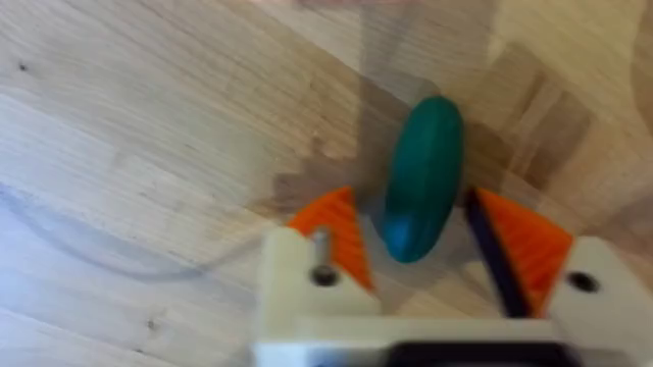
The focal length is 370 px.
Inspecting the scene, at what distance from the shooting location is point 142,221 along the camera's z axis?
0.655 ft

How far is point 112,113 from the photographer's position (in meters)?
0.172

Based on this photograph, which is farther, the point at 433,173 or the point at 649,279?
the point at 649,279

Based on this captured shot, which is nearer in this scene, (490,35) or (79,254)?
(490,35)

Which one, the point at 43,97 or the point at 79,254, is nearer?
the point at 43,97

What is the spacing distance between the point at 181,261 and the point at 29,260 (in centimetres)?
8.3

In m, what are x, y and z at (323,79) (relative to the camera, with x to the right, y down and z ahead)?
(0.000, -0.049, 0.169)

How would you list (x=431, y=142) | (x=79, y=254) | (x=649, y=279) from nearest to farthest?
(x=431, y=142), (x=79, y=254), (x=649, y=279)

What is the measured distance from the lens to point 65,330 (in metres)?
0.235

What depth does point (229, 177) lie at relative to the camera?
0.190 metres

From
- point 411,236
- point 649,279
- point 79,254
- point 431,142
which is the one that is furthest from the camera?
point 649,279

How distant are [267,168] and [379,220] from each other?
68mm

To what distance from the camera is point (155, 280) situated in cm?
21.9

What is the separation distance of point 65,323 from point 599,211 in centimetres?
32.6

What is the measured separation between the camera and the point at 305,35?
6.31 inches

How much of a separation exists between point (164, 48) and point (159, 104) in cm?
2.5

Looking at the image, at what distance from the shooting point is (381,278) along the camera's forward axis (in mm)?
228

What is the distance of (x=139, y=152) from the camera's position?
0.181 m

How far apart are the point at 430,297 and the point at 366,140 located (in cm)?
11.6

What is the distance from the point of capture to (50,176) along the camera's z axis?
0.608 ft

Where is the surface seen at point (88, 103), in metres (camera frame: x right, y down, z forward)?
(-0.108, -0.038, 0.170)

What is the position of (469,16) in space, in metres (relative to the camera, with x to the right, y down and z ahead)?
(0.063, -0.074, 0.160)

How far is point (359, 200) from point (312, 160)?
0.034m
